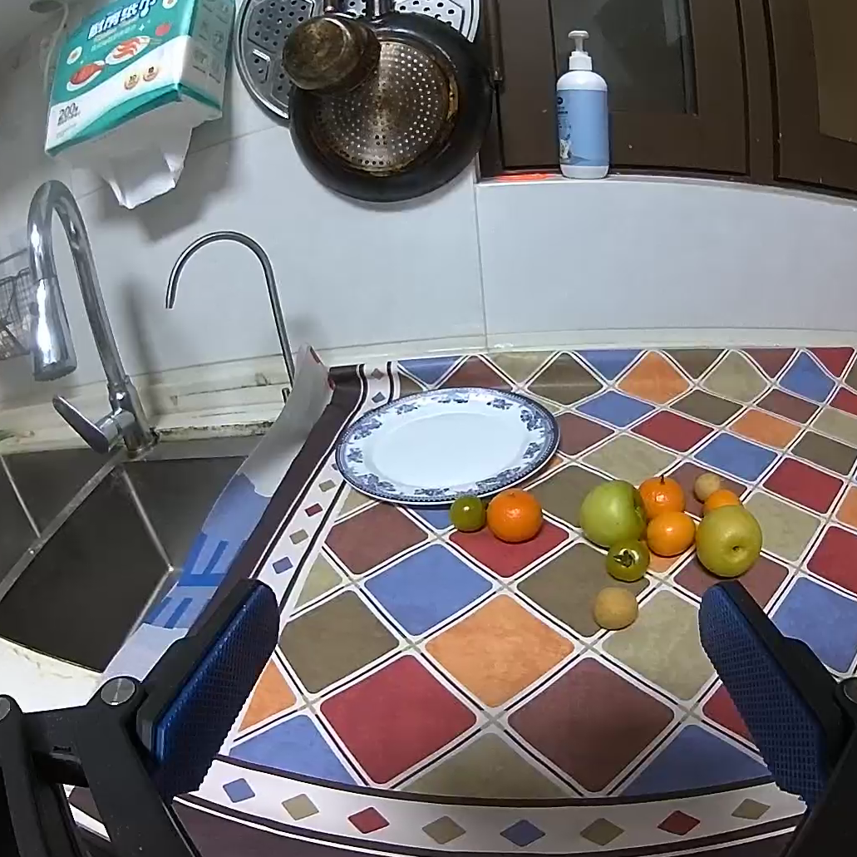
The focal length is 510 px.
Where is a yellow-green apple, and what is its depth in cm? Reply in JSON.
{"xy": [728, 539], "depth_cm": 31.1}
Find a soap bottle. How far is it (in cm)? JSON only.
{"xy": [580, 109], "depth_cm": 49.1}
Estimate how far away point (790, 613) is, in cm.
29.0
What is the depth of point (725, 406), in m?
0.556
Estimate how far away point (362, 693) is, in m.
0.271
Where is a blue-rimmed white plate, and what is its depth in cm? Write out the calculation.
Position in the image: (450, 446)
Edge pixels: (338, 466), (557, 426)
Size in the image = √((557 - 338)² + (466 - 426)²) = 223 px
Physical size ≈ 21.8 cm
Depth = focal length × physical size / size in the image = 510 × 21.8 / 223 = 49.9 cm
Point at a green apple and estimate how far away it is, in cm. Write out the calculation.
Position in the image: (610, 514)
Edge pixels: (602, 482), (615, 544)
Size in the image = √((615 - 602)² + (544 - 482)²) = 63 px
Physical size ≈ 4.5 cm
Depth = focal length × physical size / size in the image = 510 × 4.5 / 63 = 36.4 cm
